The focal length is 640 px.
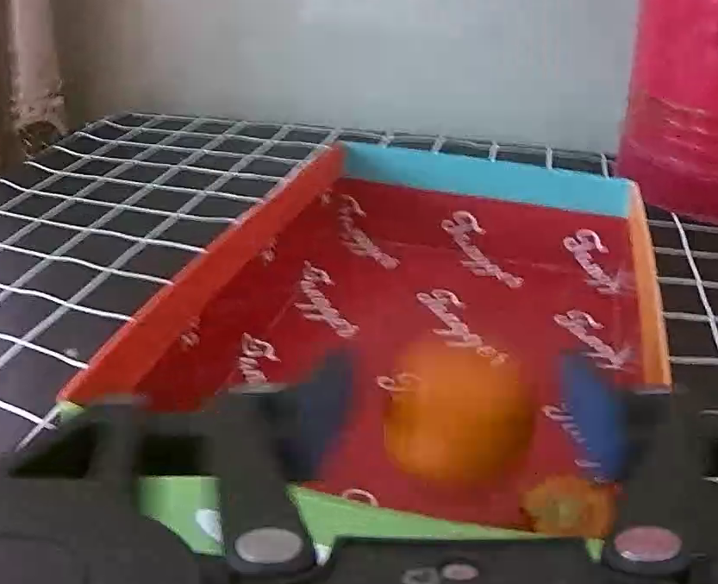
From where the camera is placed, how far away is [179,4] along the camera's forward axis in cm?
58.9

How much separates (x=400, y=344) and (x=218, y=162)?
0.274 meters

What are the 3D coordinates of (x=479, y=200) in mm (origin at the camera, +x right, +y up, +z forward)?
(65, 49, 343)

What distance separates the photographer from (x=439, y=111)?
0.568 metres

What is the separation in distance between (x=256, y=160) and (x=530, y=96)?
0.246 meters

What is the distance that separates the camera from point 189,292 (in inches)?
9.16

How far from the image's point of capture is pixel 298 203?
31.5 cm

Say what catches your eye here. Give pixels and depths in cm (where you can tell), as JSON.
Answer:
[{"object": "colourful cardboard box", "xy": [486, 176], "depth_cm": 33.6}, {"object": "blurred orange", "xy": [460, 414]}]

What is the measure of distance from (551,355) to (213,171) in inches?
11.93

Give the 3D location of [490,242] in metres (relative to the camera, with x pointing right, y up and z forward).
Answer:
(0.073, 0.027, 0.351)

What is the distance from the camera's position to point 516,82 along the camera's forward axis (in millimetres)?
535

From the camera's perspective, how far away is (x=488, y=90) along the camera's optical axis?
545 mm

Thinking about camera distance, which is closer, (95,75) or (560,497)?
(560,497)

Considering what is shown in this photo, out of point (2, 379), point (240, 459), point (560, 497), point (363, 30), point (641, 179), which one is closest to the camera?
point (240, 459)

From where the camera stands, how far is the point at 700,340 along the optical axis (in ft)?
0.940

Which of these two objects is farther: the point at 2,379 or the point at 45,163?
the point at 45,163

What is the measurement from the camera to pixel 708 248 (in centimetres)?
36.7

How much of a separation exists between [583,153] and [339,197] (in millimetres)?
257
